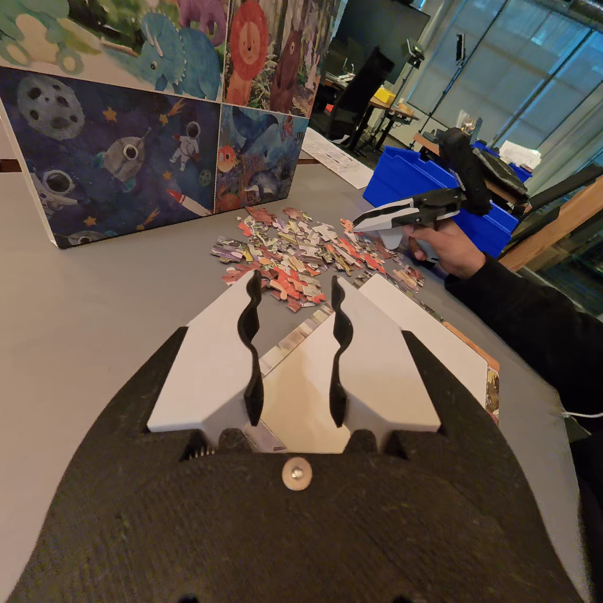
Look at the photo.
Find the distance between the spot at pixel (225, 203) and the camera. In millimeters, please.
approximately 309 mm
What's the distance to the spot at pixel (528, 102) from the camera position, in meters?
approximately 4.546 m
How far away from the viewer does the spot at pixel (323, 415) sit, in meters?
approximately 0.195 m
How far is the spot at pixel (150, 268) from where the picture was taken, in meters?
approximately 0.219 m
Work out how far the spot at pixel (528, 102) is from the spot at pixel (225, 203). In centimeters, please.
approximately 688.0 cm
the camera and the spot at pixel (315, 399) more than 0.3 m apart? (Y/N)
N
